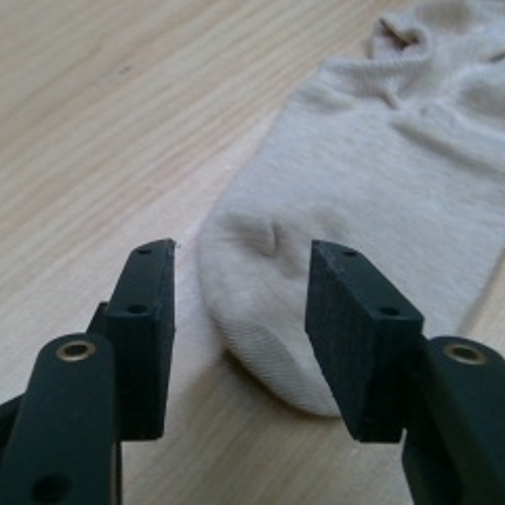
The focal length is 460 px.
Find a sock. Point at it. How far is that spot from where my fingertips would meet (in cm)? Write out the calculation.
Where the fingertips would meet: pixel (236, 283), depth ≈ 11.4 cm
Sock: pixel (396, 169), depth ≈ 15.3 cm
Ahead = object depth - fingertip depth = 15.3 - 11.4 = 3.9 cm
Right of the fingertips ≈ 5.7 cm
Down from the fingertips ≈ -3.6 cm
Straight-line distance = √(ahead² + right² + down²) = √(3.9² + 5.7² + (-3.6)²) = 7.8 cm
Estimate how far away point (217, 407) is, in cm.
12.2
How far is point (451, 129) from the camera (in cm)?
15.4
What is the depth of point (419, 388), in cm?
6.8
